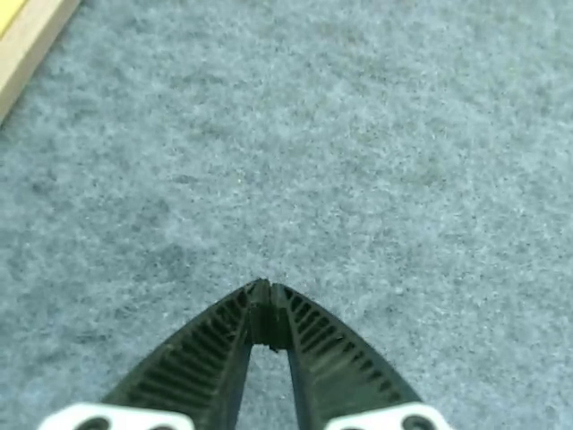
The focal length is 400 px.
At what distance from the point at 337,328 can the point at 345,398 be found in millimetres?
23

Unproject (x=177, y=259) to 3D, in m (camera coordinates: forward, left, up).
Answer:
(0.137, 0.040, -0.015)

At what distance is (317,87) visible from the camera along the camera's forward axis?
16.2 cm

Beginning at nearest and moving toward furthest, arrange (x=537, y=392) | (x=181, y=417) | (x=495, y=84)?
(x=181, y=417), (x=537, y=392), (x=495, y=84)

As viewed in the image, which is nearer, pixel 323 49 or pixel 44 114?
pixel 44 114

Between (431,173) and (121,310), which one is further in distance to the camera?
(431,173)

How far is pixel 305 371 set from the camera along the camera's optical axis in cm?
8.6

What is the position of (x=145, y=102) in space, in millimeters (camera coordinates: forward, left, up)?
(146, 54, 41)

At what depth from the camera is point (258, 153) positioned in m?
0.151

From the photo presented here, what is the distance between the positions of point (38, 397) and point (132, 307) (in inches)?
1.43

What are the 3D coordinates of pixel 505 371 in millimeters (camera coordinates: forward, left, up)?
(153, -79, -59)

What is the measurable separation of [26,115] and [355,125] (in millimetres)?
118

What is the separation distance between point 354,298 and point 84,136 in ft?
0.363

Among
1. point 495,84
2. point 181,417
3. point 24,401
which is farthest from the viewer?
point 495,84

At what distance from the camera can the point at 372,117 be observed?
16.4 centimetres

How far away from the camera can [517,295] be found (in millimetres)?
161

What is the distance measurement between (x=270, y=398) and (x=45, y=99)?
0.127m

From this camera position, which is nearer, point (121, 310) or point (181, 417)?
point (181, 417)

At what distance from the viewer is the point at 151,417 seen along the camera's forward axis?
71 mm

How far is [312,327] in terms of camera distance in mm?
101

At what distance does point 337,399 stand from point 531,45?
0.621 feet

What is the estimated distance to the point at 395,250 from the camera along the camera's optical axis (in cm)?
15.4

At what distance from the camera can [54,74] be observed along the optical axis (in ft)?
0.465
